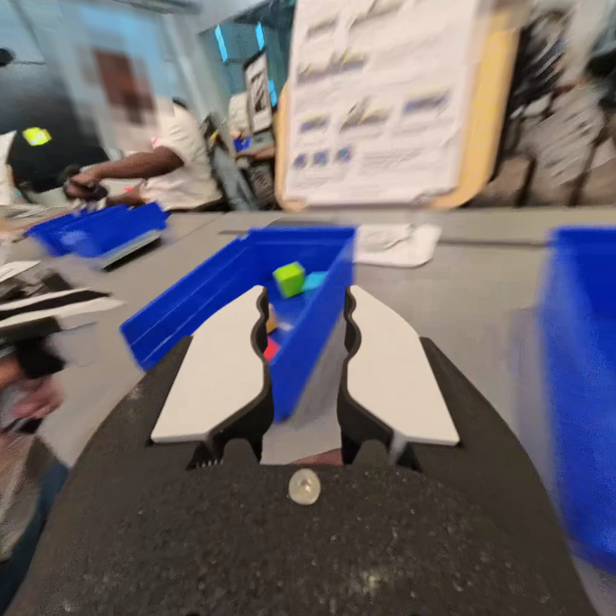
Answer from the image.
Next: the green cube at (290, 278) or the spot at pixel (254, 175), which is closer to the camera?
green cube at (290, 278)

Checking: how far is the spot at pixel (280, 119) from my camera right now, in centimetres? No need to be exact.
47

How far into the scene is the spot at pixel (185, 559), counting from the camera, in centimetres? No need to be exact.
4

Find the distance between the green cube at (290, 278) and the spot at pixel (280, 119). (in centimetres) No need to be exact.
30

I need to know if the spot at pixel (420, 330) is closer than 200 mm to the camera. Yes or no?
No

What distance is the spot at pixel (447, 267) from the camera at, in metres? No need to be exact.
0.44

